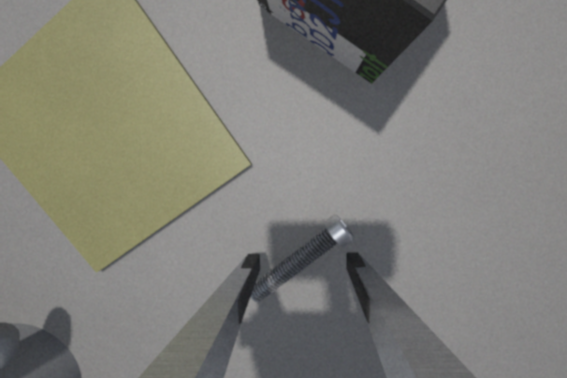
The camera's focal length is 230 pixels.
The distance between the lens and the tile at 109,124 is 117 millimeters.
In the pointing direction, the distance still to close between the jaws and the spot at 289,250 is 11 millimeters.
Along the gripper's own axes, the bolt is offset from the fingertips by 0 millimeters to the right, 2 millimeters up and 0 millimeters back.
Measured left/right from the fingertips, the tile at 109,124 sits 97 millimeters to the left.
